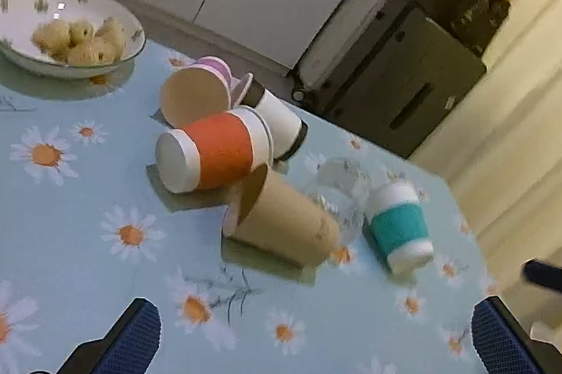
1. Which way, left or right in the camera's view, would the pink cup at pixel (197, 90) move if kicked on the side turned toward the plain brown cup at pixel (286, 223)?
left
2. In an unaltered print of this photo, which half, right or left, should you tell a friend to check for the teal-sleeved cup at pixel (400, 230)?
right
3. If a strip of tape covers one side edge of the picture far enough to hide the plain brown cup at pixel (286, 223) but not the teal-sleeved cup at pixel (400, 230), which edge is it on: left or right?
left
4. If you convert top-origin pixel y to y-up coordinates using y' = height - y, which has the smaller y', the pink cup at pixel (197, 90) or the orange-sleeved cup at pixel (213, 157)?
the orange-sleeved cup
